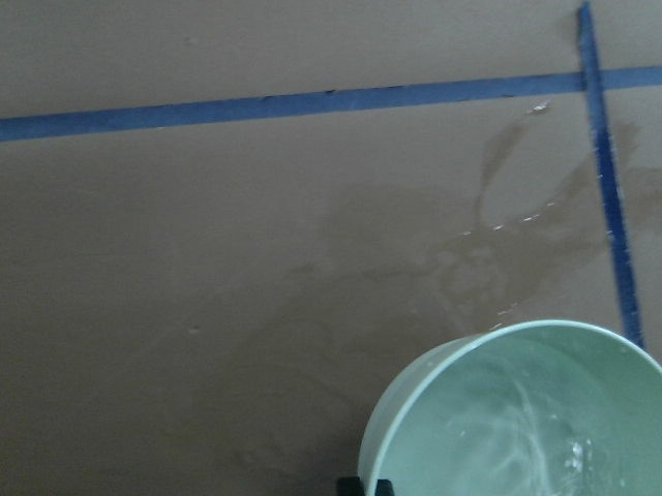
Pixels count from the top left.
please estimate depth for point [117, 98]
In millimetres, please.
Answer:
around 208 millimetres
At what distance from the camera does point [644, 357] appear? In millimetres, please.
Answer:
around 181 millimetres
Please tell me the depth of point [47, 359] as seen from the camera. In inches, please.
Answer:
around 7.9 inches
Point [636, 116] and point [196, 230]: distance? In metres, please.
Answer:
around 0.224 metres
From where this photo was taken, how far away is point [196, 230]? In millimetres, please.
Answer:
around 211 millimetres
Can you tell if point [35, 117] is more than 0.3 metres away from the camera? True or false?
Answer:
false
